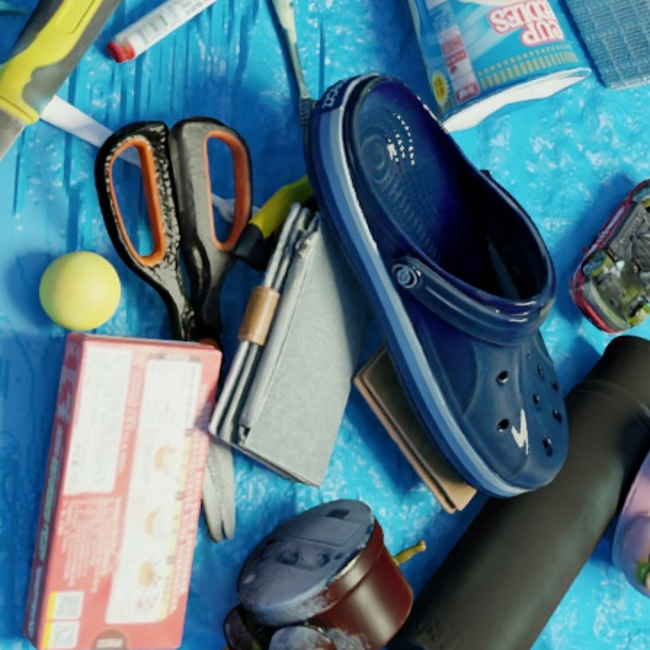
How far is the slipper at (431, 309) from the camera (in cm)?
71.8
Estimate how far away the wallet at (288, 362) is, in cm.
71.8
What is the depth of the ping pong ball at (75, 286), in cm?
67.4
